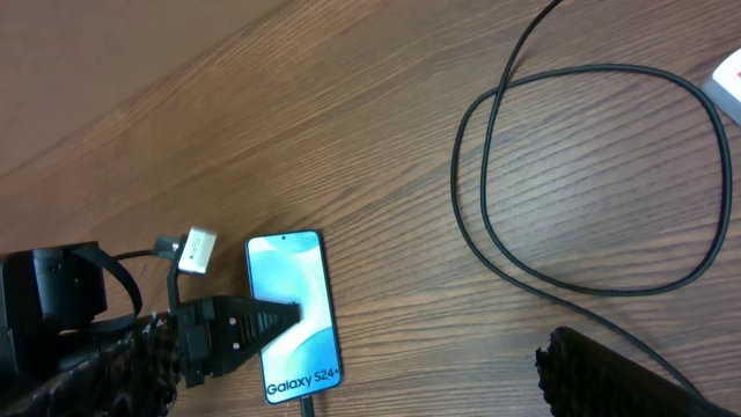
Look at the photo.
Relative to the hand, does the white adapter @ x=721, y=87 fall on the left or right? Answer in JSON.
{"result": "right"}
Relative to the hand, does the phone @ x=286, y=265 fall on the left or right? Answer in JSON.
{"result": "left"}
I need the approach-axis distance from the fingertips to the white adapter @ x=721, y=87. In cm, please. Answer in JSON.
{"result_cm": 20.5}
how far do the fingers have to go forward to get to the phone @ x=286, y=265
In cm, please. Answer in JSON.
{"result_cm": 24.3}
